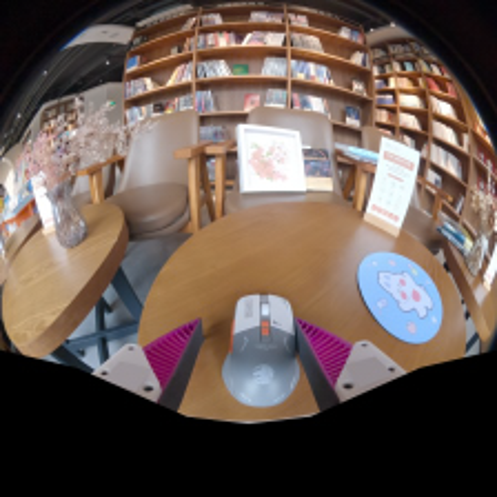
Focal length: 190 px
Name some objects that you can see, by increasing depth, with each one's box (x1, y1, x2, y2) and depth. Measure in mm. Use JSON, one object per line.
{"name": "white sign stand", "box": [364, 138, 419, 237], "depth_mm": 320}
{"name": "white framed picture", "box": [237, 124, 306, 193], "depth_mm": 738}
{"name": "brown leather chair", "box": [206, 106, 348, 217], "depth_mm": 811}
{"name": "book", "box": [302, 149, 333, 191], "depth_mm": 811}
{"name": "brown leather chair", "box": [104, 111, 213, 240], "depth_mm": 864}
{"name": "book", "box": [344, 106, 359, 126], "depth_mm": 1374}
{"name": "book", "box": [244, 93, 260, 111], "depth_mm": 1525}

